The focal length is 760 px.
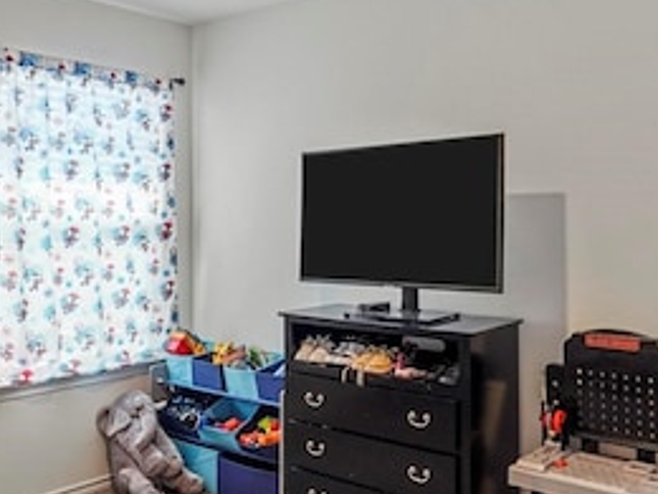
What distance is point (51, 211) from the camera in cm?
352

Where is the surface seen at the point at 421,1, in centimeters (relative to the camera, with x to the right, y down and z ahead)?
(40, -106, 322)

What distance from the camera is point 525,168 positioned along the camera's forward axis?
2.93 metres

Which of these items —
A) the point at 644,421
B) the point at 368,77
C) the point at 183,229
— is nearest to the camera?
the point at 644,421

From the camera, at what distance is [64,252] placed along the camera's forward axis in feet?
11.7

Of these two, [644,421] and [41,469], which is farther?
[41,469]

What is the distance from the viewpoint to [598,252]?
2730mm

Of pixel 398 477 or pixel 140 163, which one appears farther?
pixel 140 163

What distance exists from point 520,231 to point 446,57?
2.64 ft

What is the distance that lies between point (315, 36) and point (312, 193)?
2.82 feet

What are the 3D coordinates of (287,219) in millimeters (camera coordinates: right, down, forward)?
(-204, -144, 3788)

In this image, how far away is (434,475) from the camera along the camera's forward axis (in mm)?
2700

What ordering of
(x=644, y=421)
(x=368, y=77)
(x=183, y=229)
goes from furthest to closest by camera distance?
(x=183, y=229) → (x=368, y=77) → (x=644, y=421)

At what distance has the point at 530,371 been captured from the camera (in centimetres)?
293

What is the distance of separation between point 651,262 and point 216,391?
212cm

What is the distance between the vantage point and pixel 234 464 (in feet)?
11.6

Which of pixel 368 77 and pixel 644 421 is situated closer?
pixel 644 421

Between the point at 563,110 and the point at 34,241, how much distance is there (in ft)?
7.71

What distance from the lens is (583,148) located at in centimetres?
277

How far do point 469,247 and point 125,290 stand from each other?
74.6 inches

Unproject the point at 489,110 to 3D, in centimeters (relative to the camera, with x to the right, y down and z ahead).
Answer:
(65, -56, 303)

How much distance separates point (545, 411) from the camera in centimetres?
272

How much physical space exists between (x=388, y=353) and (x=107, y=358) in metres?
1.56
